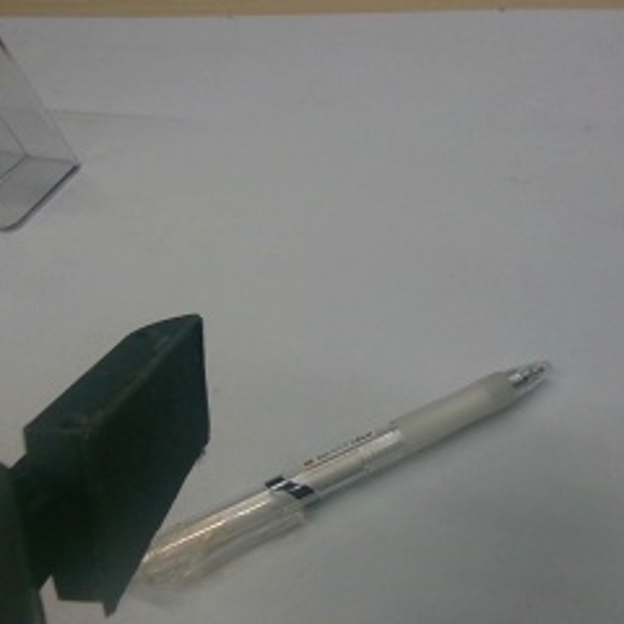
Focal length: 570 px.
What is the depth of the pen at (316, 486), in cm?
17.0
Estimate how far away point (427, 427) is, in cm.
17.1
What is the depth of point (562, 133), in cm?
26.5
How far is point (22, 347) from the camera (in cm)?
23.0
